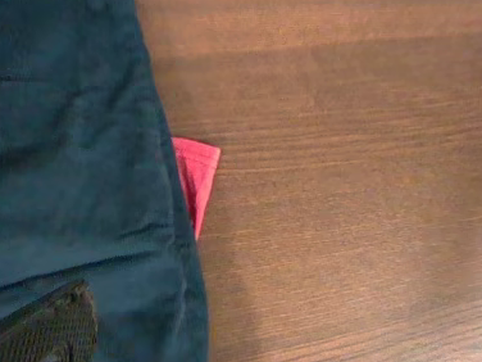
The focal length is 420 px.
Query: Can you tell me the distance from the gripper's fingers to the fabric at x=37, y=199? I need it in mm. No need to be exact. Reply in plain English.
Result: About 237mm straight-line.
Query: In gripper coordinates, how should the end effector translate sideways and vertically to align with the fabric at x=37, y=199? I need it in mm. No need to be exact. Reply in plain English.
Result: The gripper should go 167mm left and 70mm down.
